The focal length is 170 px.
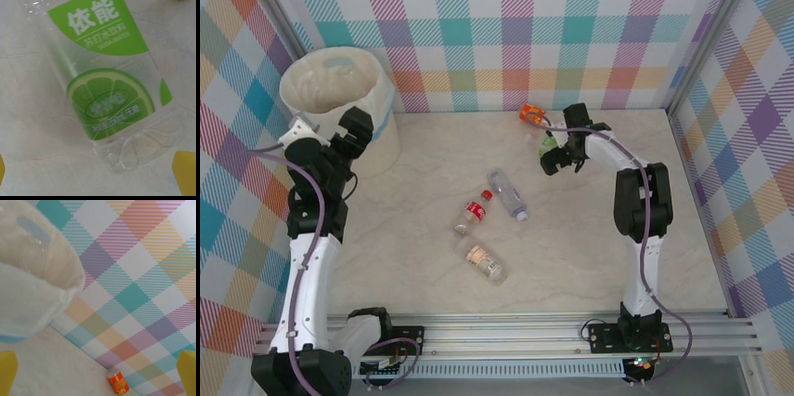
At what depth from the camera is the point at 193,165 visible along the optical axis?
8.0 cm

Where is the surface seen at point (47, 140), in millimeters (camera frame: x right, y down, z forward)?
(-42, 35, 138)

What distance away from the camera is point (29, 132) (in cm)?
13.6

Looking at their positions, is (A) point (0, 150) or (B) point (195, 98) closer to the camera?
(A) point (0, 150)

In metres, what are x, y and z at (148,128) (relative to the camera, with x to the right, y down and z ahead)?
(0.027, 0.016, 0.093)

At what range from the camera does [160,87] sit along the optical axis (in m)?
0.094

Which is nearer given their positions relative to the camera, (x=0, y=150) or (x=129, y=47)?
(x=129, y=47)

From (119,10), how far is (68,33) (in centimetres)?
3.0

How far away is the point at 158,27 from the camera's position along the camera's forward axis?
0.495 ft

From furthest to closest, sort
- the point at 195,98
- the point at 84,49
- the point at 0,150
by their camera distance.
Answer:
the point at 195,98 → the point at 0,150 → the point at 84,49

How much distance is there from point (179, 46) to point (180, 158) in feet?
0.339

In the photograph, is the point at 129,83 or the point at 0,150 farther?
the point at 0,150

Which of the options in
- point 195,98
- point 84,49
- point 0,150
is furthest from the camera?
point 195,98

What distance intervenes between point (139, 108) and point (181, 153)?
1.22 inches

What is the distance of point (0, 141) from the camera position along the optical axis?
133 mm

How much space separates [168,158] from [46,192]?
0.109 m

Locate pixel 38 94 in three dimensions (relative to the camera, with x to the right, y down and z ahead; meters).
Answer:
(-0.049, -0.003, 0.137)

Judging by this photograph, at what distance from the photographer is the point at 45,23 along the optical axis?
8.6 cm

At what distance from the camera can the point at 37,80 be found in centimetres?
13.7

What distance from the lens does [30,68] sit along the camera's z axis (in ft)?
0.446

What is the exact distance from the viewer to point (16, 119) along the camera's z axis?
5.30 inches

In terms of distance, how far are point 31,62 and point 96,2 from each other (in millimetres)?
76

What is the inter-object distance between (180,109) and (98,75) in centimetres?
10.2
